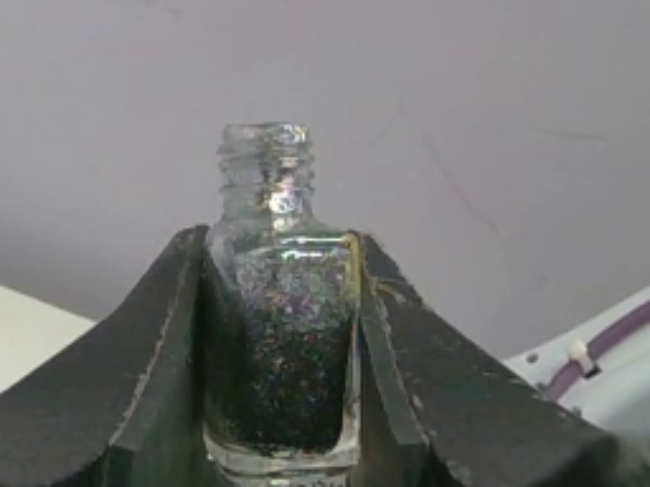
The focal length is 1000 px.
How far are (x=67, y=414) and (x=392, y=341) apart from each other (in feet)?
0.115

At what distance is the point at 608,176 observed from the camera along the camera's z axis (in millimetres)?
829

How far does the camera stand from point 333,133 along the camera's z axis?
856 millimetres

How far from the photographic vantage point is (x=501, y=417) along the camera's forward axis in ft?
0.276

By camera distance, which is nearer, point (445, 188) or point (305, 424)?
point (305, 424)

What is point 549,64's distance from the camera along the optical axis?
2.600 feet

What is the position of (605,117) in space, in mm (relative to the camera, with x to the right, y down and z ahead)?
(226, -102, 805)

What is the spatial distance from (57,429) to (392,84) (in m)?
0.764

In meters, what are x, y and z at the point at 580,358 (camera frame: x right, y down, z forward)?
(0.109, 0.048, 0.436)

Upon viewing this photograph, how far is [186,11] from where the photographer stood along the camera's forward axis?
0.828 meters

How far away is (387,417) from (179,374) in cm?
2.8

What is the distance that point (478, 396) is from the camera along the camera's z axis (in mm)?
89

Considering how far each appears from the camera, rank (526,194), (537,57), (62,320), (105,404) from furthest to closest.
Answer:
(62,320) → (526,194) → (537,57) → (105,404)

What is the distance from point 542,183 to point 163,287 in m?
0.750

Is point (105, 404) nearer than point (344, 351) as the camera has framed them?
Yes

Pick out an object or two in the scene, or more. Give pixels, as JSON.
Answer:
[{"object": "small glass bottle", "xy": [285, 361]}]

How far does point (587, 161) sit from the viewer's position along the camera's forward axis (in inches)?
32.52

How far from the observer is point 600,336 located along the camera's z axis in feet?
1.452
